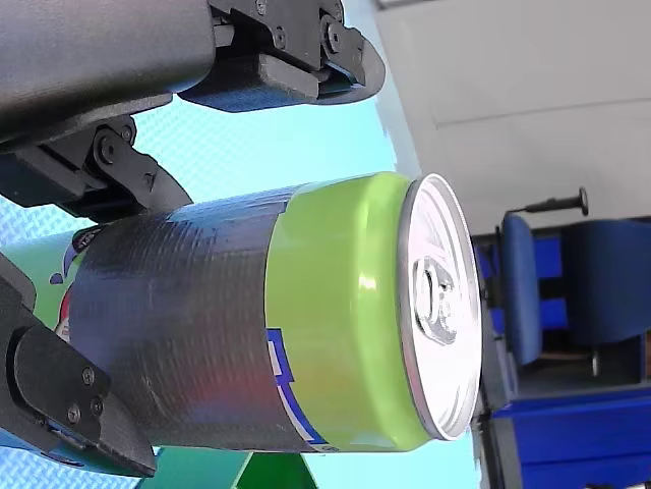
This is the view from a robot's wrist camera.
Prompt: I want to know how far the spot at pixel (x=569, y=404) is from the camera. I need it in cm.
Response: 264.0 cm

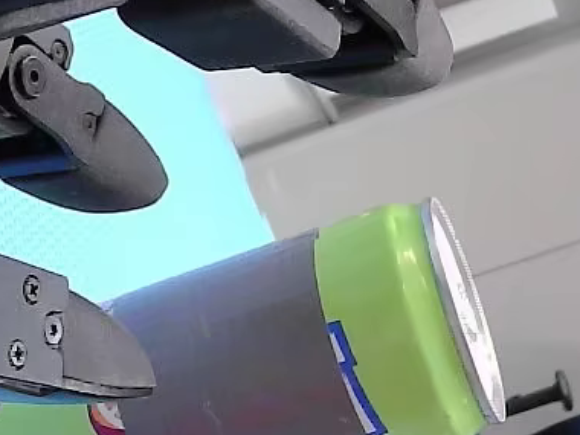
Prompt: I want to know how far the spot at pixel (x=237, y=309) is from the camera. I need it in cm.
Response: 21.4 cm

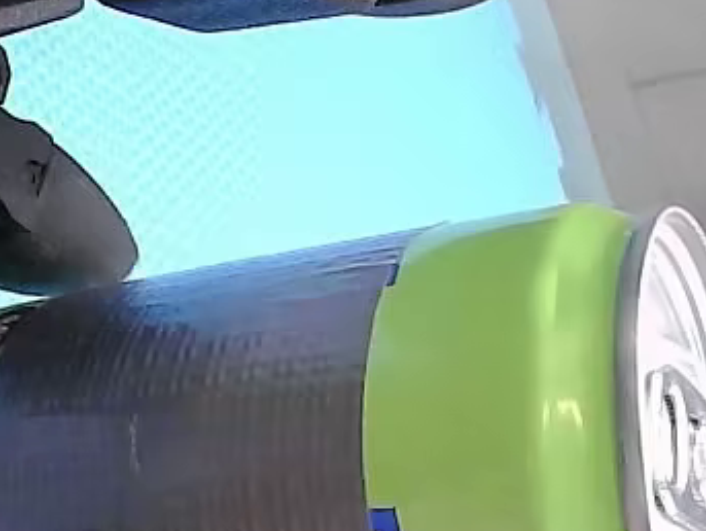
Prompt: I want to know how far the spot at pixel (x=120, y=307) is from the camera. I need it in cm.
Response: 15.4 cm

